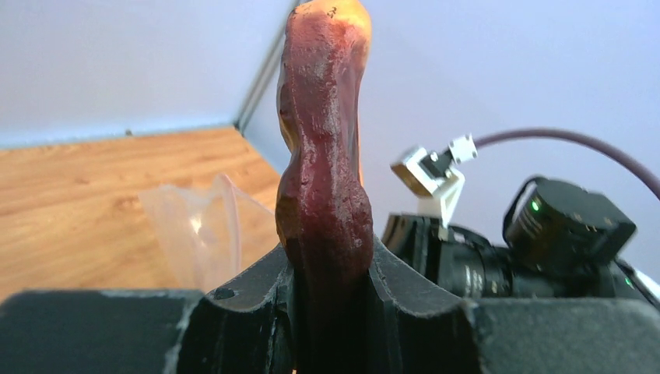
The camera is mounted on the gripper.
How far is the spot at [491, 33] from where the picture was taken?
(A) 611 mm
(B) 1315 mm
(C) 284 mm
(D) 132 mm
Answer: A
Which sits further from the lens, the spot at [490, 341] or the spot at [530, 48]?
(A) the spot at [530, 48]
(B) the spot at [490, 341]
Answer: A
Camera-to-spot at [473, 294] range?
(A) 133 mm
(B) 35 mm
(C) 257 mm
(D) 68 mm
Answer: C
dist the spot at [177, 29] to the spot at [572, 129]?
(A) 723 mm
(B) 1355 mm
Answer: A
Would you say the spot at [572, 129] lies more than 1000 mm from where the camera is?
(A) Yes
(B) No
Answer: B
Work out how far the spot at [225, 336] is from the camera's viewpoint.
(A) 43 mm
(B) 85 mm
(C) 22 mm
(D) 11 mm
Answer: A
